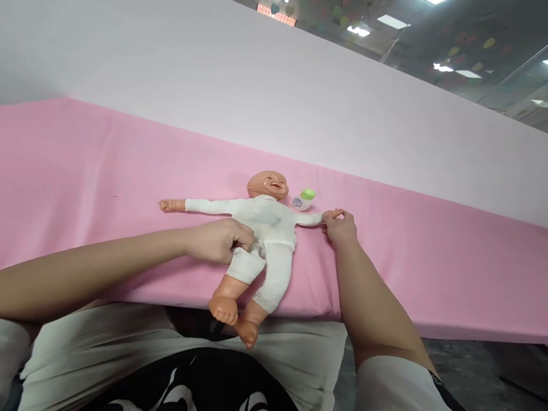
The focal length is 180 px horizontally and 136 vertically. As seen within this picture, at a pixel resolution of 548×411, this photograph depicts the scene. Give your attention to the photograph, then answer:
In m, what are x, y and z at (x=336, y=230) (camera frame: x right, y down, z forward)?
(0.157, 0.084, 0.447)

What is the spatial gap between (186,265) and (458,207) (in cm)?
164.1

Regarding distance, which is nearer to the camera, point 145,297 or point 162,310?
point 145,297

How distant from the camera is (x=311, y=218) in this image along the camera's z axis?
0.505 metres

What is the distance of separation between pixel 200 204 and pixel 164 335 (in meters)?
0.421

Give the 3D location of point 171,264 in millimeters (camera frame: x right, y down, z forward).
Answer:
(-199, 149, 340)

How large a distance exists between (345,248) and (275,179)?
287 mm

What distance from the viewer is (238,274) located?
0.879ft

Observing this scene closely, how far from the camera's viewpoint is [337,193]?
0.752 m

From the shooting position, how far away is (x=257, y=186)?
1.583 feet

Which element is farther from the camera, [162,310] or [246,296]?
[162,310]

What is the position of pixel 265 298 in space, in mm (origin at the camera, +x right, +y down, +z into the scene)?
(-15, 202, 291)

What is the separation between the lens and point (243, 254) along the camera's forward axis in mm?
303

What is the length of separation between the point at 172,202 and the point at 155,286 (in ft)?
0.753

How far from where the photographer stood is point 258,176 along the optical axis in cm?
50.3

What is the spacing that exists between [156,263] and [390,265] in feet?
1.950

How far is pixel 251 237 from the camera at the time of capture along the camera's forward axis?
1.024ft

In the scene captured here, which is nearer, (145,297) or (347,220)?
(145,297)

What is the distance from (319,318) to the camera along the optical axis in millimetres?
363

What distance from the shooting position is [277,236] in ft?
1.264

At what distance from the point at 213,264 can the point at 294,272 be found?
0.180 meters
